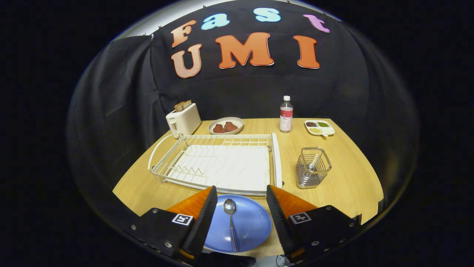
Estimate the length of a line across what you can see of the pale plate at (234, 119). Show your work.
Real span ≈ 19.0 cm
Edge pixels: (209, 125), (243, 125)
Apparent span = 243 - 209 = 34 px
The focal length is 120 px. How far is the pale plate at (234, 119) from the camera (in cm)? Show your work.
Distance = focal length · real span / apparent span = 120 · 19.0 / 34 = 67.1 cm
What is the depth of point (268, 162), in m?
0.389
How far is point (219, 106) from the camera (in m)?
0.821
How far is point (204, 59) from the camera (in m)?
0.605
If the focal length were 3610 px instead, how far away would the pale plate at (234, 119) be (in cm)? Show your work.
Distance = focal length · real span / apparent span = 3610 · 19.0 / 34 = 2017.4 cm
